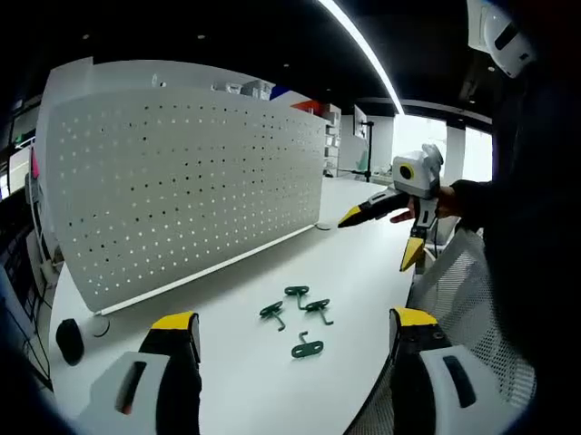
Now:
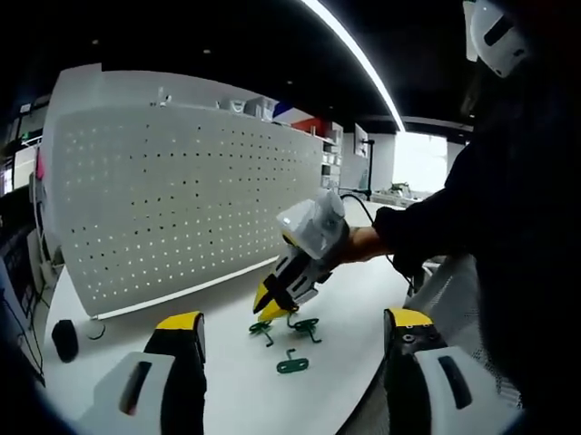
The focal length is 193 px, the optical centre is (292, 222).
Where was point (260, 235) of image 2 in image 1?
[265, 215]
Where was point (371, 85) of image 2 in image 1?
[370, 68]
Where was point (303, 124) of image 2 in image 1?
[301, 106]
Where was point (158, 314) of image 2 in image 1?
[163, 304]
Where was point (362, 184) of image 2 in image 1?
[361, 165]
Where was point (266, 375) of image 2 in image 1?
[279, 361]
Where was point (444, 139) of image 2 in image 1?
[443, 122]
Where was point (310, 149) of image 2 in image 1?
[312, 129]
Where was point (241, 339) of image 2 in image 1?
[251, 324]
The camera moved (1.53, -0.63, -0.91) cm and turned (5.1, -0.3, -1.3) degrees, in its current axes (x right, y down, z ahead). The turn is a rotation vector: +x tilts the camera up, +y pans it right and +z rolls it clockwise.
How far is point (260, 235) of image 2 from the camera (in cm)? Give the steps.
In image 1: (265, 215)
Lens distortion: small
Corrected for the turn = (265, 215) rotated by (-5.1, 0.3, 1.3) degrees = (266, 232)
Disparity in x = 266 - 260 = 6 px, too small to triangulate
Depth ≈ 48.2 cm
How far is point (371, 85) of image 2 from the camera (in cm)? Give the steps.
In image 1: (370, 68)
Lens distortion: too large to triangulate
Depth ≈ 286.0 cm
